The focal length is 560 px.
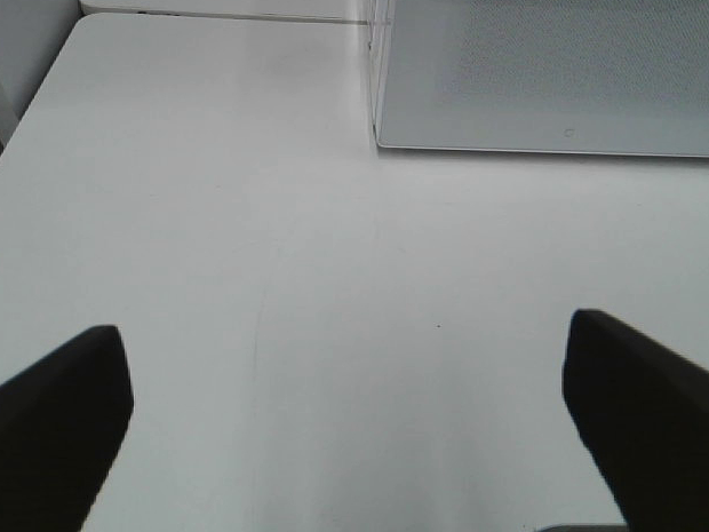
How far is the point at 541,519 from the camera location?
34.6 centimetres

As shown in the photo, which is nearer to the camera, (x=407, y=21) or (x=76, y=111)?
(x=407, y=21)

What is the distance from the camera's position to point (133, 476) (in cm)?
34.5

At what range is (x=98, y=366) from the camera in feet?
0.354

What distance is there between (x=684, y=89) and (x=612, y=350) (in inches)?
18.81

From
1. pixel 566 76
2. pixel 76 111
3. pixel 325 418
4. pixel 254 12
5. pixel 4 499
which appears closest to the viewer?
pixel 4 499

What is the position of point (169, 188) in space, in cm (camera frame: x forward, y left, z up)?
(49.7, 16.4, 6.9)

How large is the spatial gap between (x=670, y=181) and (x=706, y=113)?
0.216ft

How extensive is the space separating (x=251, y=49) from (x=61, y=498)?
24.43 inches

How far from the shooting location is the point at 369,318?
0.425m

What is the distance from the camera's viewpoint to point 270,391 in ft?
1.260

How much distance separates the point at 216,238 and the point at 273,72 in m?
0.245

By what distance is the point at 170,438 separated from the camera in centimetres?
36.1

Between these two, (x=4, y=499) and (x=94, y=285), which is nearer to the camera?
(x=4, y=499)

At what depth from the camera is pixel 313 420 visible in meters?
0.374

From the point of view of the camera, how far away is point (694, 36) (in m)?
0.447

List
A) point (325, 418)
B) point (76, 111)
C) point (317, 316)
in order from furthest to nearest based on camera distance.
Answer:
point (76, 111) → point (317, 316) → point (325, 418)

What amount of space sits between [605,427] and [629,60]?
0.442 m

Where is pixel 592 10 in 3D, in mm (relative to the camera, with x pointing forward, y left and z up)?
(430, -182, 195)

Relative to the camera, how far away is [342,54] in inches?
25.46

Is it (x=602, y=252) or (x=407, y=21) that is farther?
(x=602, y=252)

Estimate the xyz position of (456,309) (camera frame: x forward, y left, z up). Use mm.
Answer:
(434, -78, -33)

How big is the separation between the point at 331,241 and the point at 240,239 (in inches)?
2.94
